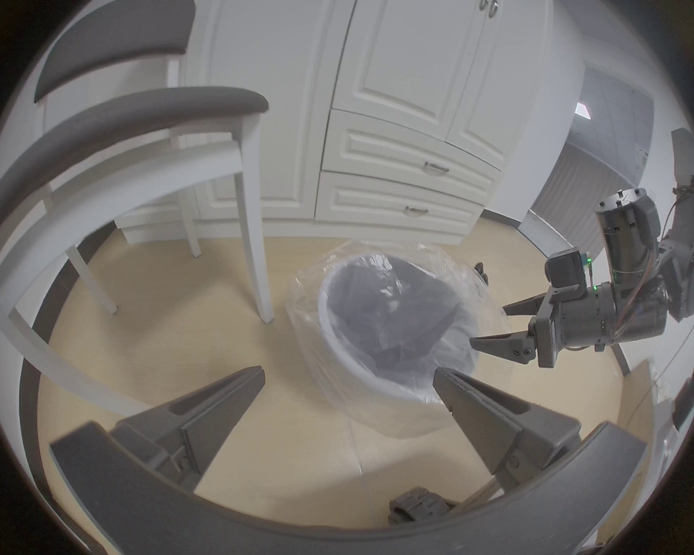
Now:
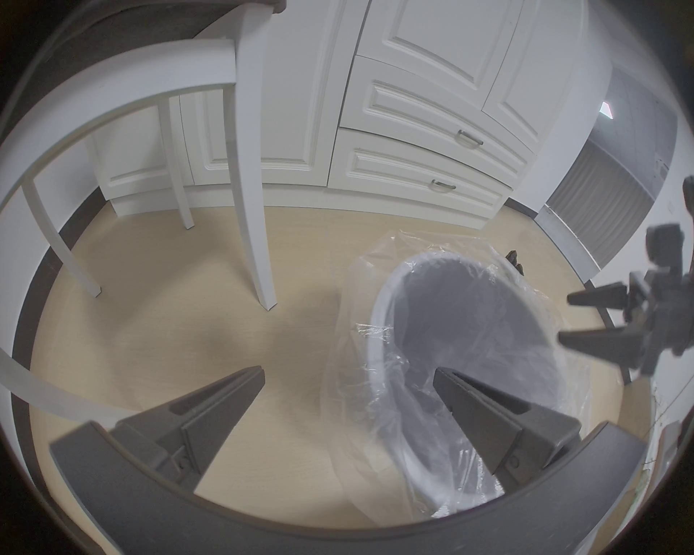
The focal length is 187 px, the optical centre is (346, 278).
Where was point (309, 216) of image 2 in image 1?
[300, 245]
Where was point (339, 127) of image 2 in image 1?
[322, 170]
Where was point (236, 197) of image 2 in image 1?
[244, 243]
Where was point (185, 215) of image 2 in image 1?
[194, 245]
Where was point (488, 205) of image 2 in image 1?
[461, 222]
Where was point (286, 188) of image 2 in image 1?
[279, 221]
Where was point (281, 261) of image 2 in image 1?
[277, 283]
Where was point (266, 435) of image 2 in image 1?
[266, 422]
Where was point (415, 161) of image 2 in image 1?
[389, 192]
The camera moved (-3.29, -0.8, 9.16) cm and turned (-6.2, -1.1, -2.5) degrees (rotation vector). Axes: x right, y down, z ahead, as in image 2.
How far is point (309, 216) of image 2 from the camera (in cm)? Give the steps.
Match in image 1: (300, 245)
Lens distortion: small
Without the rotation = (300, 245) rotated by (6.2, 1.1, 2.5) degrees = (305, 222)
Shift in y = 222 - 216 = 6 px, too small to triangulate
Depth by eye ≈ 56.5 cm
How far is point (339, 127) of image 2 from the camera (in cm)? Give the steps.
Match in image 1: (322, 170)
Lens distortion: too large to triangulate
Depth by eye ≈ 39.5 cm
